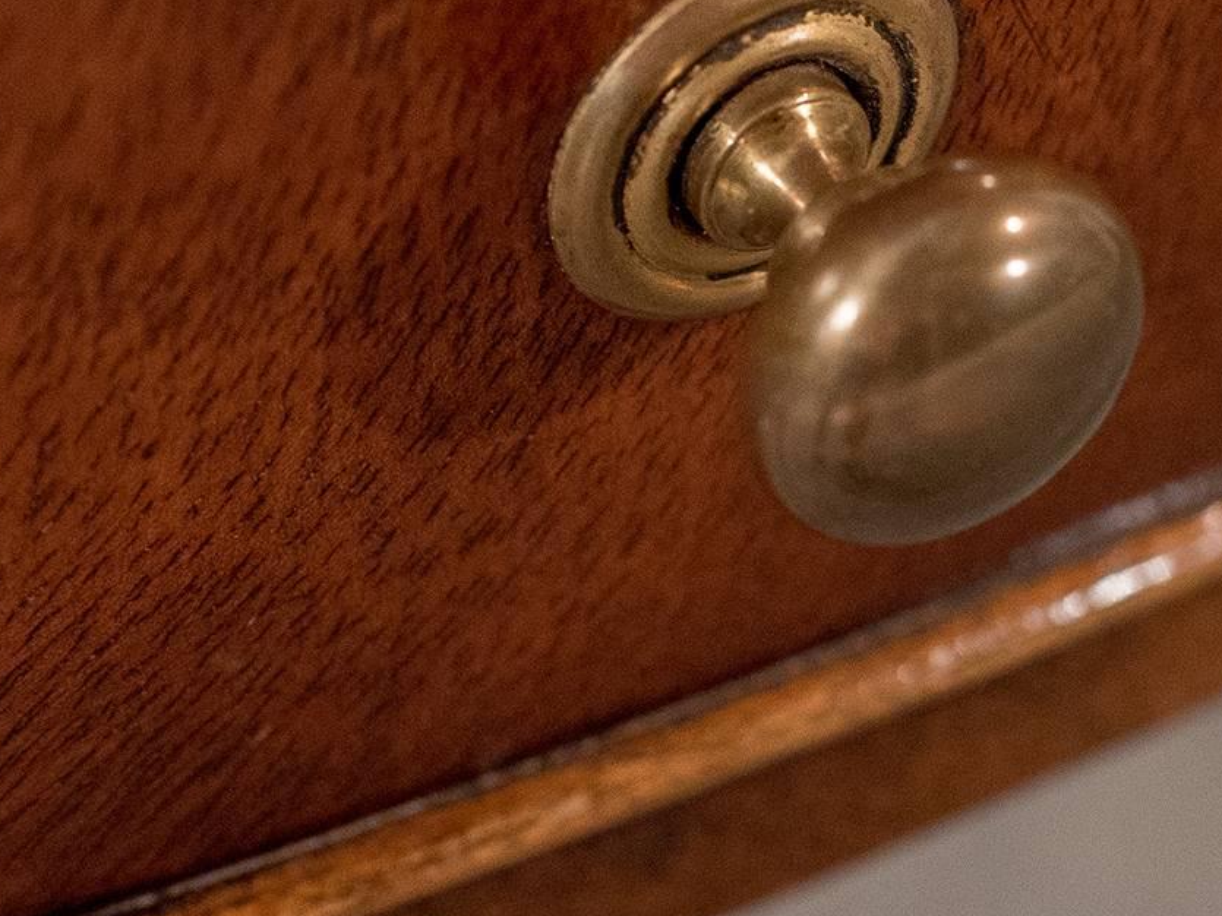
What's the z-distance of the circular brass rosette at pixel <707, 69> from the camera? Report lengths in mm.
Looks like 195 millimetres.

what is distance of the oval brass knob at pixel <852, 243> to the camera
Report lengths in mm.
Roughly 186 millimetres.

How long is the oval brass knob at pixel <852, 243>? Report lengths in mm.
Looks like 32 millimetres.

